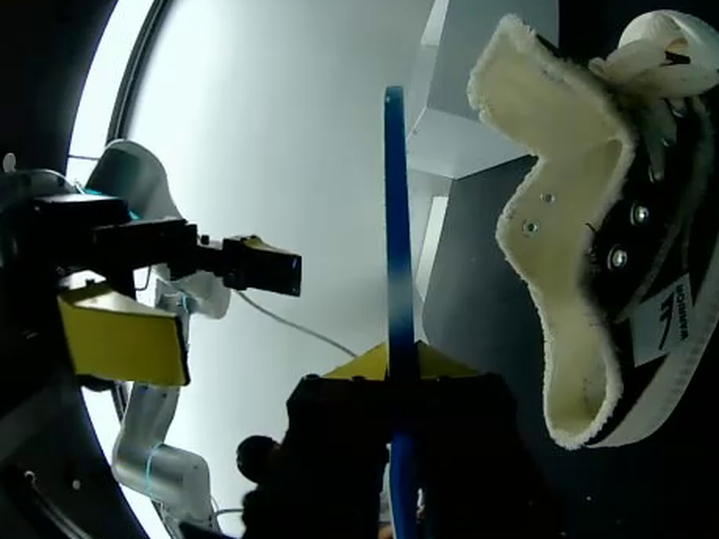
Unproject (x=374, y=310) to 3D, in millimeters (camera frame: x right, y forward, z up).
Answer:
(73, 1686, -209)

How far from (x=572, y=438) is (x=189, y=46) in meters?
2.167

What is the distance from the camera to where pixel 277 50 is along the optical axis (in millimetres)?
1385

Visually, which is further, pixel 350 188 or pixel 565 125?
pixel 350 188

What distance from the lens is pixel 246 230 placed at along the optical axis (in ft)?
5.273

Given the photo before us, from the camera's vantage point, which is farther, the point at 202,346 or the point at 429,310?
the point at 202,346

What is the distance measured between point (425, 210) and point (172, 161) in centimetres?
141.1

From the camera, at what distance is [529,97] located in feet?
0.401

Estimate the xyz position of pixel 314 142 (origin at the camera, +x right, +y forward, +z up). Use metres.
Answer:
(-0.227, 1.494, 0.600)

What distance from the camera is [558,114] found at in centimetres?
12.0

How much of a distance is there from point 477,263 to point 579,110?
1.189 ft

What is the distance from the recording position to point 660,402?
99 millimetres

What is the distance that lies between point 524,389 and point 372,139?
4.644 feet

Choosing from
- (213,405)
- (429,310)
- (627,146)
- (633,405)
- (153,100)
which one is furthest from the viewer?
(213,405)

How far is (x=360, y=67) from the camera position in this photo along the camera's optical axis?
1389 mm

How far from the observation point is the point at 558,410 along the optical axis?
0.151 meters

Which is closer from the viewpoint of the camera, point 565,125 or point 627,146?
point 627,146

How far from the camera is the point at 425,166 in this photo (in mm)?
579

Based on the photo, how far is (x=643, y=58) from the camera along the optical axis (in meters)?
0.070

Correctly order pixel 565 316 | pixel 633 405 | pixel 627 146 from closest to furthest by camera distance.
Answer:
pixel 627 146
pixel 633 405
pixel 565 316

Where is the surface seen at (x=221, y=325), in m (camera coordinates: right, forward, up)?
(-0.777, 1.715, -0.328)

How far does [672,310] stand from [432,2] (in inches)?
70.99

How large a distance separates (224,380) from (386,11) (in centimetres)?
222.7
